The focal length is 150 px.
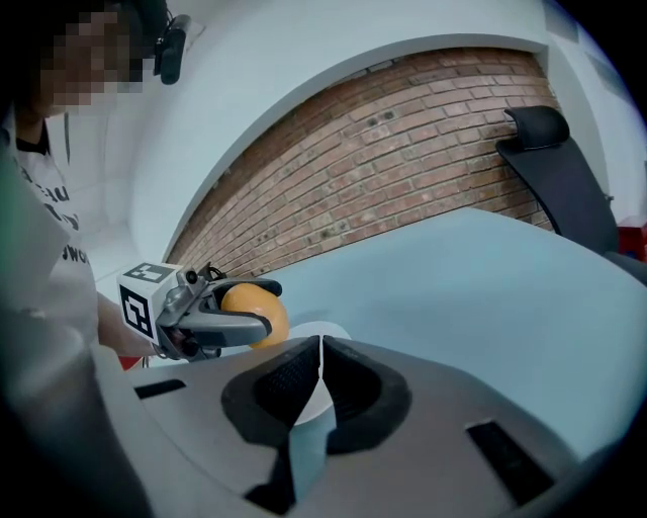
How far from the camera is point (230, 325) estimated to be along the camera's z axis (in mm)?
119

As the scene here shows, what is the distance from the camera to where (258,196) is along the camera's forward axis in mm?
767

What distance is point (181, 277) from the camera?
0.473 feet

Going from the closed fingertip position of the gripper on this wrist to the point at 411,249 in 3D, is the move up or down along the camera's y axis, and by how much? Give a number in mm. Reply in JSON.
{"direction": "up", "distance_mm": 83}

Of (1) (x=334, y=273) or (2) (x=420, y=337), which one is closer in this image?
(2) (x=420, y=337)

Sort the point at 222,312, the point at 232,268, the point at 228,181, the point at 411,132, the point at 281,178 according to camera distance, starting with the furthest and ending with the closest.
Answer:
the point at 232,268
the point at 228,181
the point at 281,178
the point at 411,132
the point at 222,312

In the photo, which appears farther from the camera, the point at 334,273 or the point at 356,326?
the point at 334,273

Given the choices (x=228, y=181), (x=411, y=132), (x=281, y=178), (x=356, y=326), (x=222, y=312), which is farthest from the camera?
(x=228, y=181)

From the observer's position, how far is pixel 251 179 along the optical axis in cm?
73.9

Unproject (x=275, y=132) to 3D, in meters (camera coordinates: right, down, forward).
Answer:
(-0.227, -0.625, 0.594)

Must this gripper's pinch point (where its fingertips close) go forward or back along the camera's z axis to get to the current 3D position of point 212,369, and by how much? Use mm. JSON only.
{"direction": "back", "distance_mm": 57}

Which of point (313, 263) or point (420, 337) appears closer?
point (420, 337)

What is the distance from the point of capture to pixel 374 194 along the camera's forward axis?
1.903 feet

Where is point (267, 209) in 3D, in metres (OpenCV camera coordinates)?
(-0.299, -0.278, 0.782)

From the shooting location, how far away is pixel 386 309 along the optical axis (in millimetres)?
218

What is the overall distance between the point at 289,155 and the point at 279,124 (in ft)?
0.562

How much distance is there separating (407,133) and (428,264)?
21.15 inches

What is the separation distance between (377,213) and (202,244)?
1.384m

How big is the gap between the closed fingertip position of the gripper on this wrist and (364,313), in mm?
151

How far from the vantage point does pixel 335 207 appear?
0.658m

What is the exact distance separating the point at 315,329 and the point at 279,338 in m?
0.078

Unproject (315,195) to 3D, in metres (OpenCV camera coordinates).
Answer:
(-0.030, -0.298, 0.665)

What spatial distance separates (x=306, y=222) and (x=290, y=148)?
1.191 ft

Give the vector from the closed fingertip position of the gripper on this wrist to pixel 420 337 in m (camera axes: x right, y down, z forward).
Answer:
(0.118, 0.034, 0.040)

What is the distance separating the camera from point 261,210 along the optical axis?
0.796m

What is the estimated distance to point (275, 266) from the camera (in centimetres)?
91.5

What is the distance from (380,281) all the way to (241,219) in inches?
35.44
